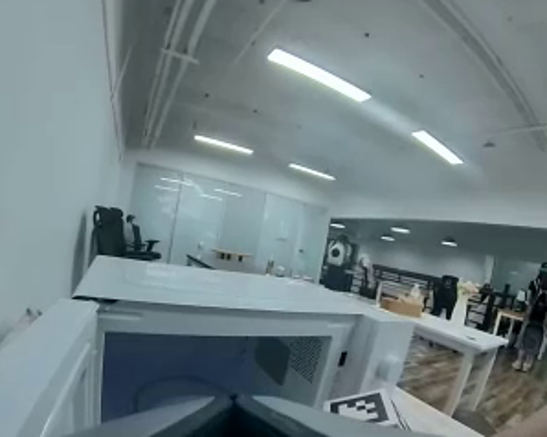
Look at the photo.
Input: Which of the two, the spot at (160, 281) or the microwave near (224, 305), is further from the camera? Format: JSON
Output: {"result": "spot at (160, 281)"}
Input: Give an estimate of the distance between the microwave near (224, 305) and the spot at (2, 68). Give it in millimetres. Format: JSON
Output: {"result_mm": 725}
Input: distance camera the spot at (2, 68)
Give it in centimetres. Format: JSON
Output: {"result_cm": 42.6}
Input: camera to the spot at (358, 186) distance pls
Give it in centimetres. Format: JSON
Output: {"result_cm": 584.2}
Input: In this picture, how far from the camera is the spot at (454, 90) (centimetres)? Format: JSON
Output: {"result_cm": 347.8}
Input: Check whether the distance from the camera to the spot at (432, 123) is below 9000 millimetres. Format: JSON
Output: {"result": true}
